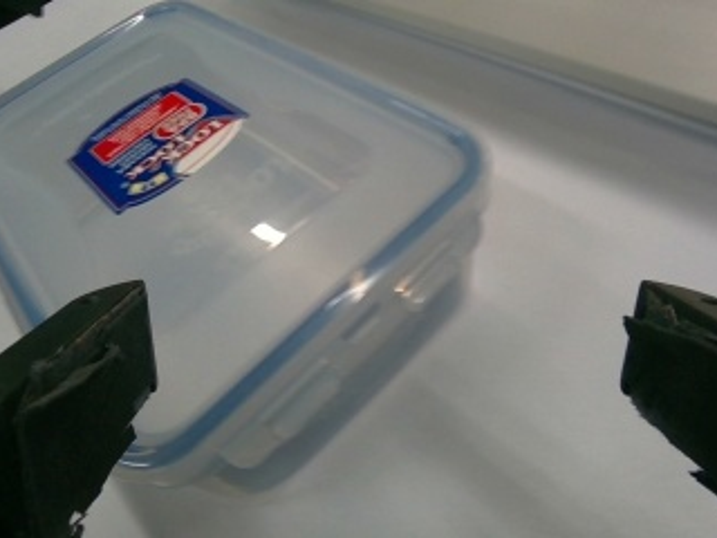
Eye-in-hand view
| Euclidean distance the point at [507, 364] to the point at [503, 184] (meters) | 0.083 |
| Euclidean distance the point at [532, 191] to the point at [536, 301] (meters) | 0.054 |
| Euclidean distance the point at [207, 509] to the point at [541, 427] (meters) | 0.112 |
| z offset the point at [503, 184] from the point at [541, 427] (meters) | 0.058 |
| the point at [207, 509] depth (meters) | 0.159 |
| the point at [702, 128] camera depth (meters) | 0.204 |
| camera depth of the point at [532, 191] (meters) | 0.208 |
